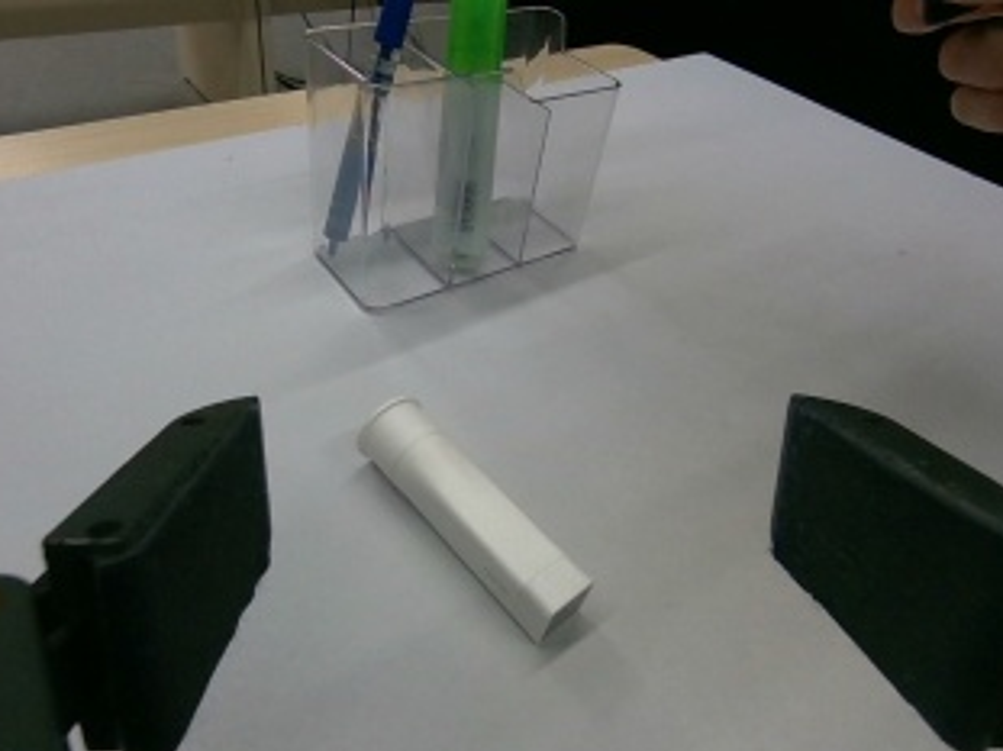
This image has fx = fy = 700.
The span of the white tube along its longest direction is 8.9 centimetres.
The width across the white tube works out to 2.3 centimetres.
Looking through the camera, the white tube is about 21.3 centimetres away.
